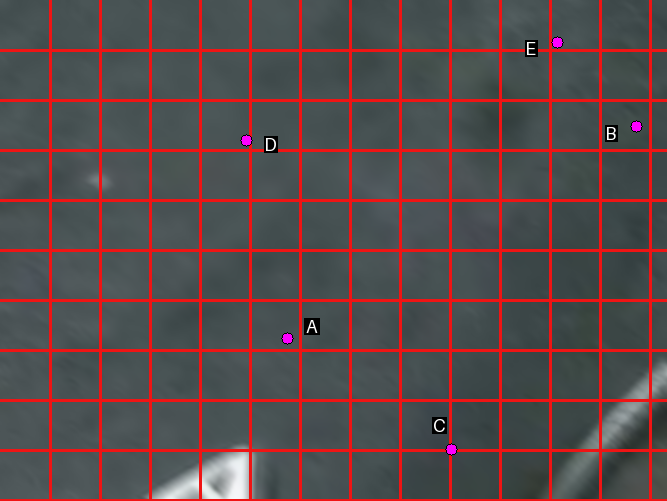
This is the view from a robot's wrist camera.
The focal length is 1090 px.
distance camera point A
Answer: 17.4 cm
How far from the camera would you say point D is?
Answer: 18.5 cm
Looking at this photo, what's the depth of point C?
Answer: 16.6 cm
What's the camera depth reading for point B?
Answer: 18.0 cm
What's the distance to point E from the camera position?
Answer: 18.6 cm
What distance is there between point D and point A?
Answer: 3.5 cm
